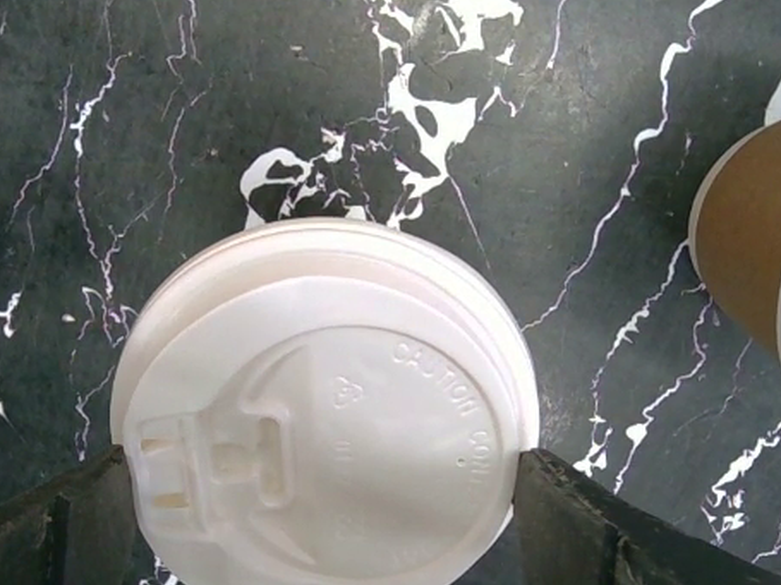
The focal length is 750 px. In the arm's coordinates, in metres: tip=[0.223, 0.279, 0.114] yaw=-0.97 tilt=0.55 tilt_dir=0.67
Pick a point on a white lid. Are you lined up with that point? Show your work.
White lid: at (323, 417)
Going straight down, the gripper lands at: (322, 464)
Offset right in the picture ≈ 0.000 m
Offset up in the picture ≈ 0.012 m
Picture right, in the arm's axes = (cos(yaw), sin(yaw)) = (cos(-0.97), sin(-0.97)) = (0.565, -0.825)
Picture up, in the arm's axes = (-sin(yaw), cos(yaw)) = (0.825, 0.565)
Move = offset right * picture right + offset up * picture up = 0.000 * (0.565, -0.825) + 0.012 * (0.825, 0.565) = (0.010, 0.007) m
Goal = tip + move = (0.223, 0.279) + (0.010, 0.007) = (0.233, 0.286) m
Distance to move = sqrt(0.010^2 + 0.007^2) = 0.012 m
Lined up (within 0.02 m)? 0.012 < 0.02, so yes
